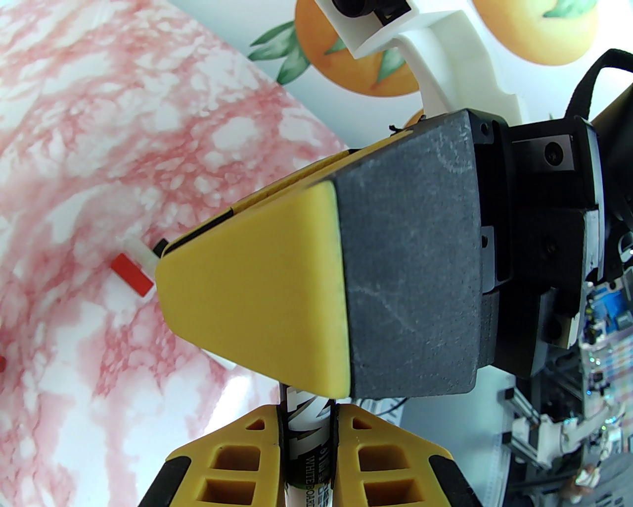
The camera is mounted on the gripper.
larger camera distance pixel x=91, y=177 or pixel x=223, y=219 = pixel x=91, y=177
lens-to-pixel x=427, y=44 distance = 9 cm
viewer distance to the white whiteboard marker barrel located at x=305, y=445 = 8 cm
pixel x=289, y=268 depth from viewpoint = 5 cm
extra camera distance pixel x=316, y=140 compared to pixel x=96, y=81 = 22 cm
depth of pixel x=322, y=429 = 8 cm
